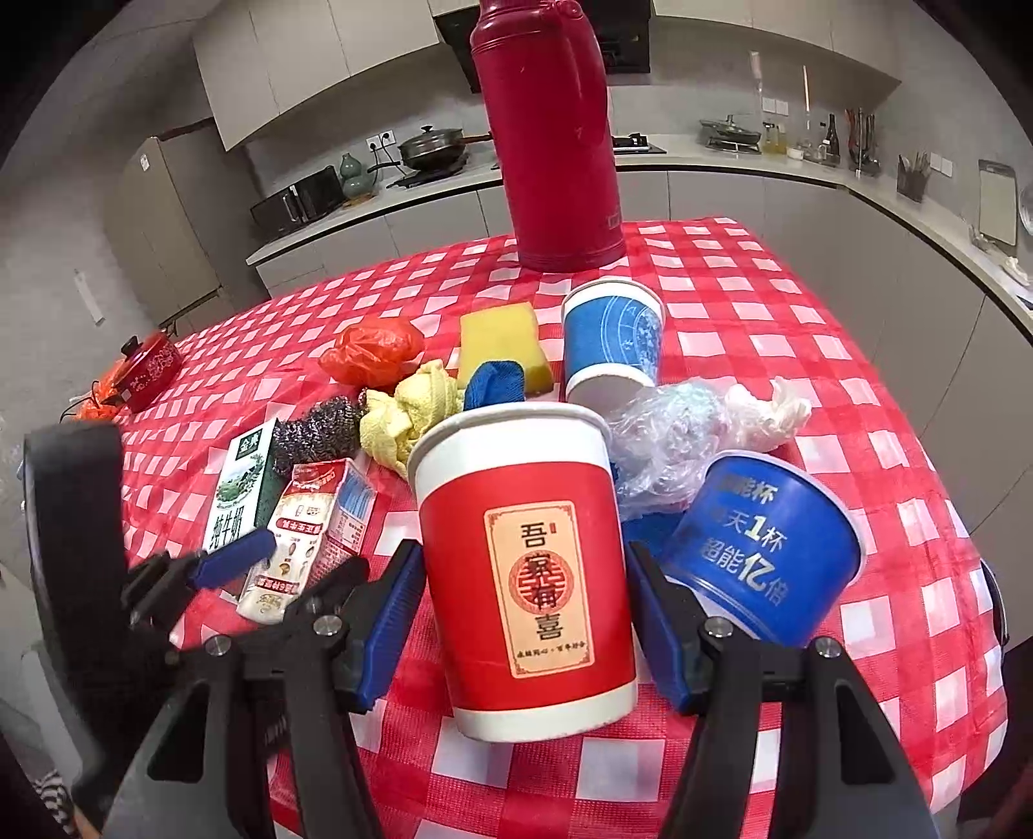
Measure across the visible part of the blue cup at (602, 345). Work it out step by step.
Physical size: about 5.7 cm
Opposite edges: (564, 347), (660, 344)
Size in pixels = sqrt((660 - 564)^2 + (347 - 344)^2) = 96 px
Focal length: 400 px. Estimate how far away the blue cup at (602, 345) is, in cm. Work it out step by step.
Depth = focal length * physical size / size in pixels = 400 * 5.7 / 96 = 23.8 cm
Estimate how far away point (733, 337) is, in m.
0.28
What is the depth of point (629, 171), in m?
1.23
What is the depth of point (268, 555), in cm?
18.0
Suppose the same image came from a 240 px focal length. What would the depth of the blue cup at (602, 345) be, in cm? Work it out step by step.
Depth = focal length * physical size / size in pixels = 240 * 5.7 / 96 = 14.2 cm
